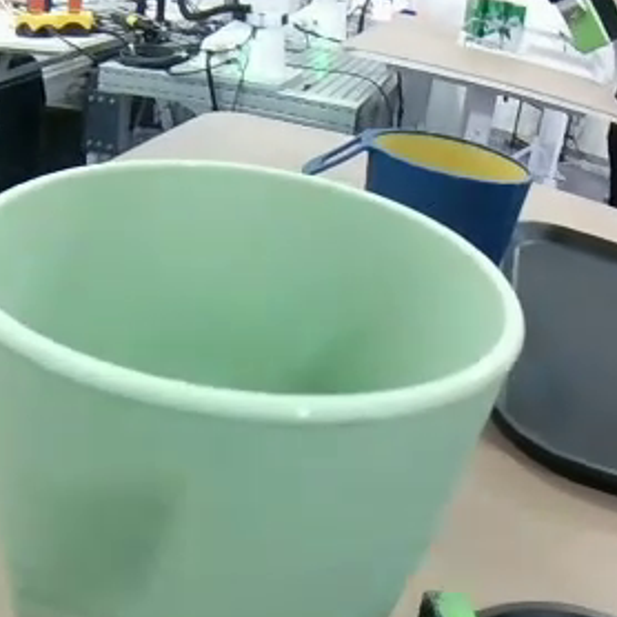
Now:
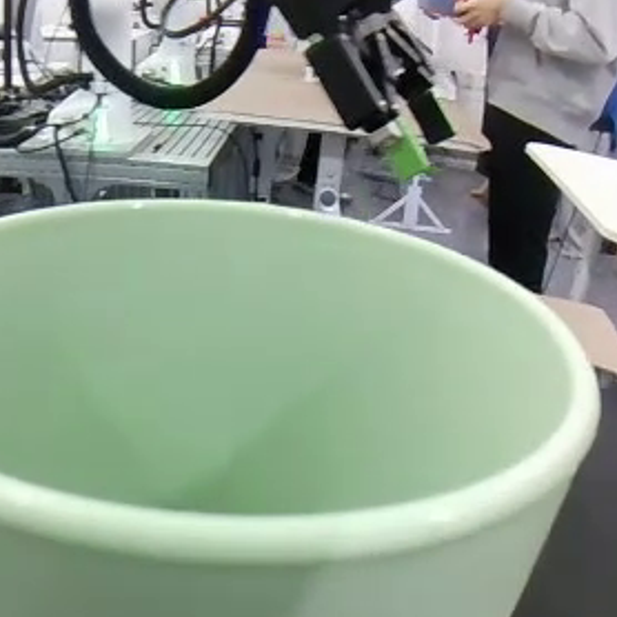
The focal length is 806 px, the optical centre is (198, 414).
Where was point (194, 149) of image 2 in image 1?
[344, 92]
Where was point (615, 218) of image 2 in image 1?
out of view
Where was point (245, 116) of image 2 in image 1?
[400, 60]
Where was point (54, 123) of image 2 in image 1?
[207, 49]
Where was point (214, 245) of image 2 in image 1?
moved
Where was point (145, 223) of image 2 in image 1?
moved
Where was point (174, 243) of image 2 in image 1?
moved
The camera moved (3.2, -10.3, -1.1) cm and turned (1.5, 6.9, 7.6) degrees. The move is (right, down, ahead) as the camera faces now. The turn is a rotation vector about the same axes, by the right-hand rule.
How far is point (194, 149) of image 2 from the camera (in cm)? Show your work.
In image 1: (344, 92)
Lens distortion: too large to triangulate
Depth ≈ 172.7 cm
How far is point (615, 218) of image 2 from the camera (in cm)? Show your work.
In image 1: out of view, so can't triangulate
Depth ≈ 110.5 cm
